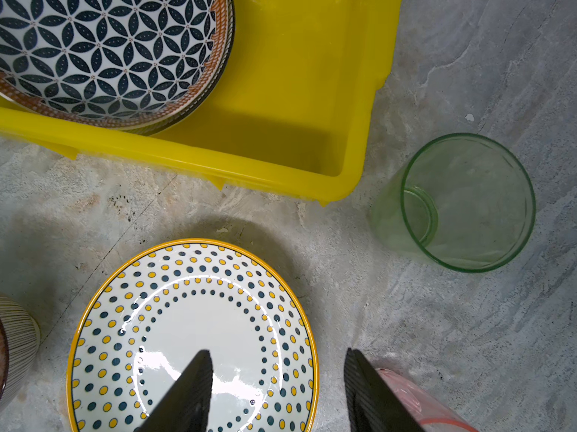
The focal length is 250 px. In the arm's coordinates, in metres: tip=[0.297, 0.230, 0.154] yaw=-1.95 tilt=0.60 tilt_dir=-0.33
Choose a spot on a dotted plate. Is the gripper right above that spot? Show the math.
Dotted plate: pixel (196, 294)
Where the gripper would land: (279, 303)
Gap right in the image ≈ -0.079 m
Gap up in the image ≈ 0.005 m
Image right, in the arm's axes = (cos(yaw), sin(yaw)) = (cos(-1.95), sin(-1.95)) = (-0.370, -0.929)
Image up, in the arm's axes = (-sin(yaw), cos(yaw)) = (0.929, -0.370)
Move = gap right * image right + gap up * image up = -0.079 * (-0.370, -0.929) + 0.005 * (0.929, -0.370) = (0.034, 0.072) m
New position = tip + move = (0.297, 0.230) + (0.034, 0.072) = (0.331, 0.302) m
Length of the move = sqrt(0.034^2 + 0.072^2) = 0.080 m
Lined up (within 0.02 m)? 0.080 >= 0.02, so no
